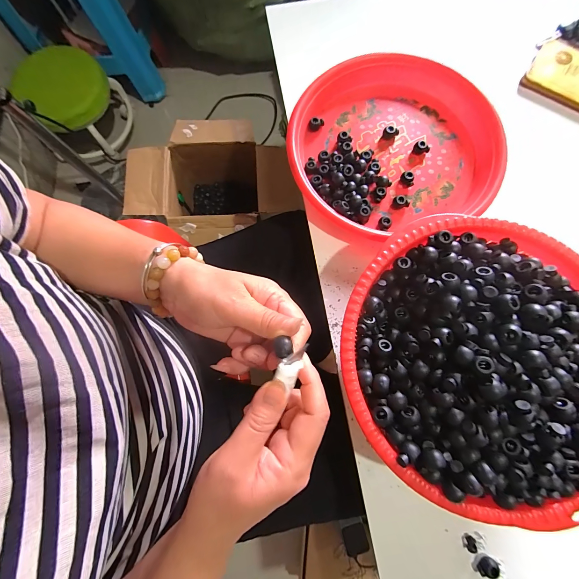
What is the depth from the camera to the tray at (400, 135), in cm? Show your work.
Opposite edges: (286, 150), (507, 150)
Real span across the line of sight ~ 27.6 cm
Apparent span = 507 - 286 = 221 px
Focal length ~ 280 px
Depth = focal length * real span / apparent span = 280 * 27.6 / 221 = 35.0 cm
